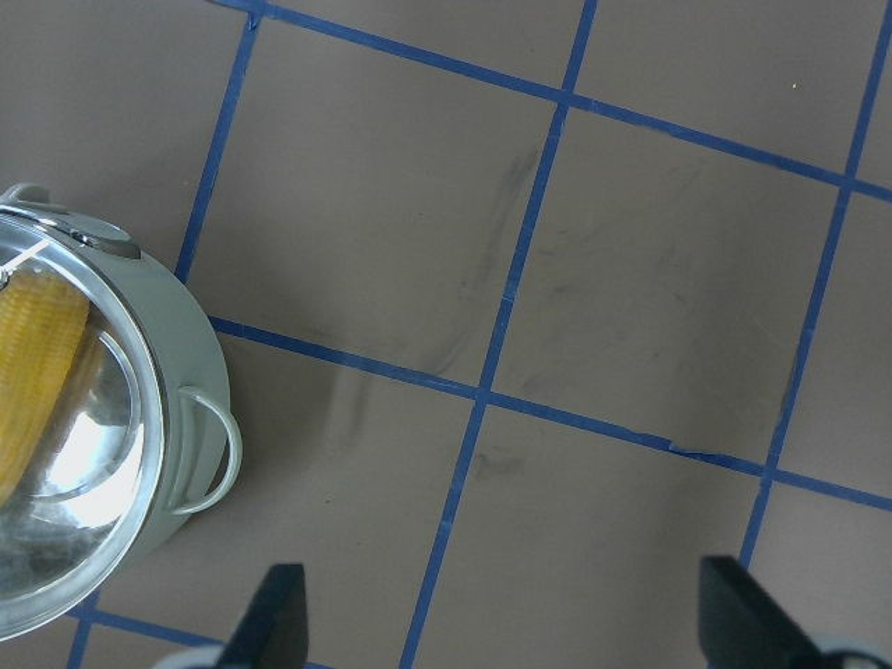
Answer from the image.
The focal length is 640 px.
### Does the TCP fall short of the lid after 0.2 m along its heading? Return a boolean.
true

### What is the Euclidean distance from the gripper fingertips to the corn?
0.355 m

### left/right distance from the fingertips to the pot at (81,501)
left by 0.253 m

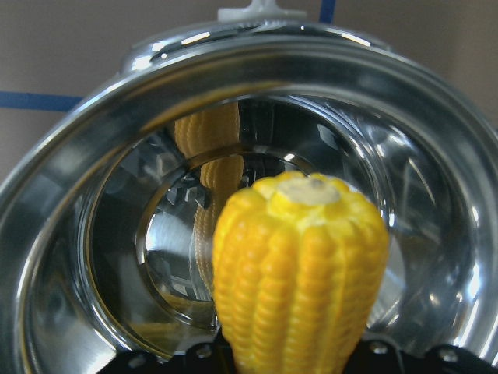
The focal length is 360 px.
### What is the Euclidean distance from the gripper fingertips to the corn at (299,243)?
0.080 m

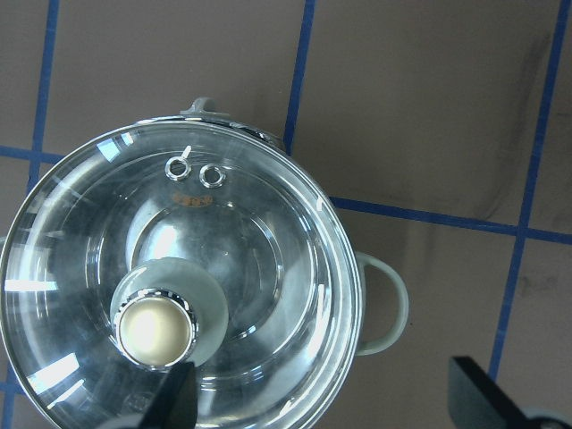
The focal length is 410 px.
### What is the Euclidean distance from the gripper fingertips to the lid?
0.218 m

